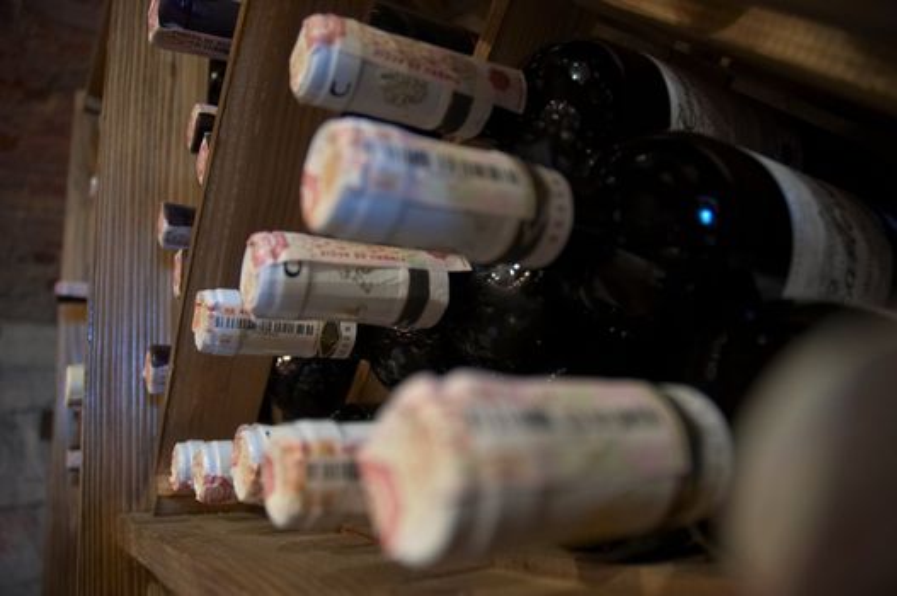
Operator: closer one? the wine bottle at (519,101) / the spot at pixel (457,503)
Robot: The spot at pixel (457,503).
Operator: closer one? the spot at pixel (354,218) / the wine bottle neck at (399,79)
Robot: The spot at pixel (354,218).
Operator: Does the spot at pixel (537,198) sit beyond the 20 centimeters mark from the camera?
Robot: yep
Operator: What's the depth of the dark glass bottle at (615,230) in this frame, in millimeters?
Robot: Close to 445 millimeters.
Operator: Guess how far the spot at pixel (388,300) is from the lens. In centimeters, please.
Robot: Roughly 48.3 centimeters.
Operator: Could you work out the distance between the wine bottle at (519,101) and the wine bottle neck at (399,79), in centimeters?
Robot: roughly 6.5 centimeters
